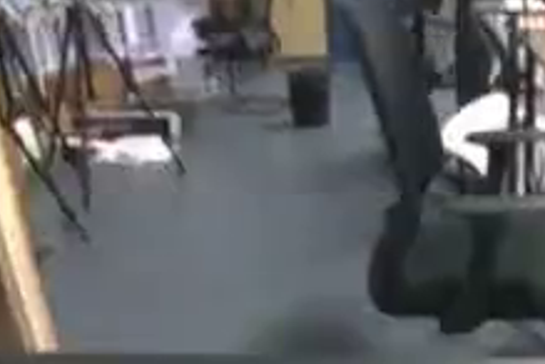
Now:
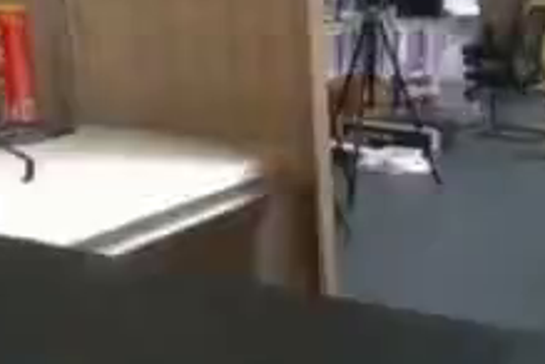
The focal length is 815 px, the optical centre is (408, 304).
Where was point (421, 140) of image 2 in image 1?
[158, 126]
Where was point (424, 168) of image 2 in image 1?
[165, 155]
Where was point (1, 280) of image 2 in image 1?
out of view
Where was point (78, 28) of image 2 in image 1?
out of view
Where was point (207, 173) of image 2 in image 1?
out of view
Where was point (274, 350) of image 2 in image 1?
out of view
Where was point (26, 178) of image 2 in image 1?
out of view
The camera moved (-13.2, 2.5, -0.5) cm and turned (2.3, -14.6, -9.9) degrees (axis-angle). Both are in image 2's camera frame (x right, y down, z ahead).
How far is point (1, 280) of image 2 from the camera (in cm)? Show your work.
In image 1: out of view, so can't triangulate
Depth ≈ 74.2 cm
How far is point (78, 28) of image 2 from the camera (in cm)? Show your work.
In image 1: out of view, so can't triangulate
Depth ≈ 162.9 cm
